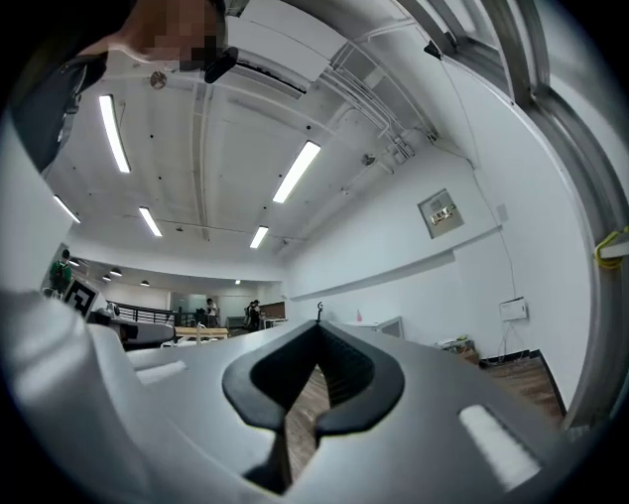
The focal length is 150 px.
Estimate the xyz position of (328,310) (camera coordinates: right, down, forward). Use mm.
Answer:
(329, 1355, 3341)

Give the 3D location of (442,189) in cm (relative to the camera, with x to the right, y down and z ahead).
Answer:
(164.5, -80.1, 144.9)

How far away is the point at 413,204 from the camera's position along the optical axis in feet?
5.958

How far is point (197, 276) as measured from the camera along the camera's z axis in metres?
3.849

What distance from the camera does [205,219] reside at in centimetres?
337.5

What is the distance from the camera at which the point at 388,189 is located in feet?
7.123

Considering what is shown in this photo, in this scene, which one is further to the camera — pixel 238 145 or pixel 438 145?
pixel 238 145

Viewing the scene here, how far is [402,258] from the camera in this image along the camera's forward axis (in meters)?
1.945

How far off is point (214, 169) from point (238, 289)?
4923 millimetres

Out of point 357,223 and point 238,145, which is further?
point 357,223

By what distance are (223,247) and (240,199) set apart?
7.514 feet

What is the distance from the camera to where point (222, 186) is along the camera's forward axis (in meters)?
2.567

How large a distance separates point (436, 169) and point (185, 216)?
215.91 inches

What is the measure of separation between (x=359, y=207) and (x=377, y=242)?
0.799 m

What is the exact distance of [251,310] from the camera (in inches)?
207.90

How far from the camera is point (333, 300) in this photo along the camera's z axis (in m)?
3.228

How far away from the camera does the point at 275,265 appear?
208.77 inches

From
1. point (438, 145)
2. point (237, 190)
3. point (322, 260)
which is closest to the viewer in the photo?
point (438, 145)

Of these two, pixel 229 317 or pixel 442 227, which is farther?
pixel 229 317

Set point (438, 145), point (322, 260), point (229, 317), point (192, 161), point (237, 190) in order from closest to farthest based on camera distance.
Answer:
point (438, 145), point (192, 161), point (237, 190), point (322, 260), point (229, 317)

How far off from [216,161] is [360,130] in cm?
236.8

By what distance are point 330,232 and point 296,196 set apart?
43.85 inches

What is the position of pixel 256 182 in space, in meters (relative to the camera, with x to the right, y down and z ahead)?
(-1.123, -1.336, 2.604)
